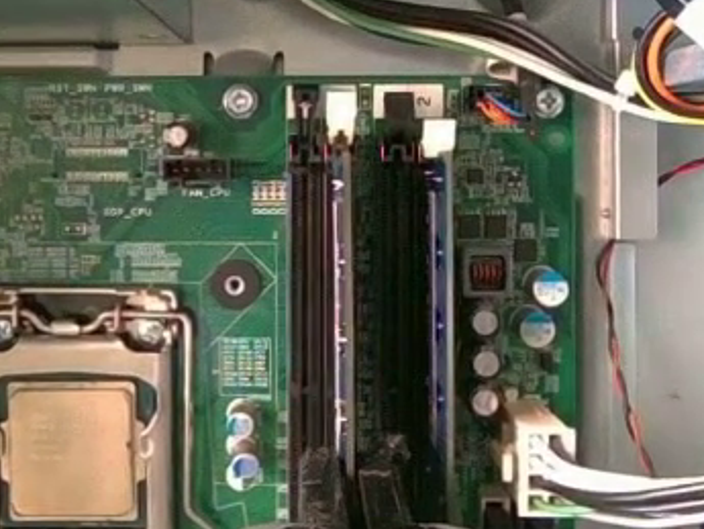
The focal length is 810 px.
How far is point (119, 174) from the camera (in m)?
0.19
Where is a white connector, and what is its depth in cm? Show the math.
Position in the image: (531, 427)
Edge pixels: (535, 399), (535, 515)
Size in pixels = 515 - 399 = 116 px
True size ≈ 2.4 cm
Distance from the camera = focal length * true size / size in pixels = 810 * 2.4 / 116 = 16.8 cm
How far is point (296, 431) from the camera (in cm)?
18.6
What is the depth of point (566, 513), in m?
0.17
